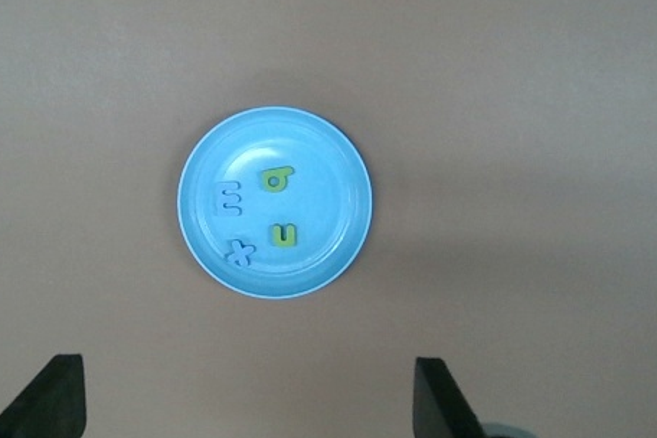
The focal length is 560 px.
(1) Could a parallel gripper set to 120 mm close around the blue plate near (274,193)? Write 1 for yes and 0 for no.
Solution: 0
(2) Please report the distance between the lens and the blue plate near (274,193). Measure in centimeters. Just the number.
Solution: 59.5
